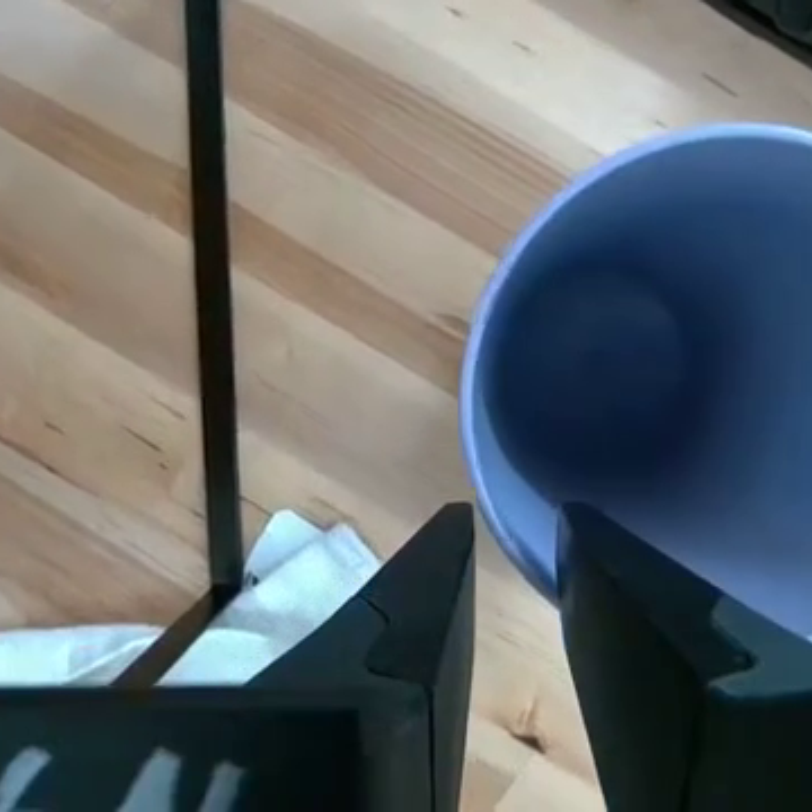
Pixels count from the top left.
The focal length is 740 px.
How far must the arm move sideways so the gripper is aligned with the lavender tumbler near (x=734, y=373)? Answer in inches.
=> 2.2 in to the right
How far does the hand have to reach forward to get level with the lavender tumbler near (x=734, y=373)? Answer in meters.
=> 0.070 m
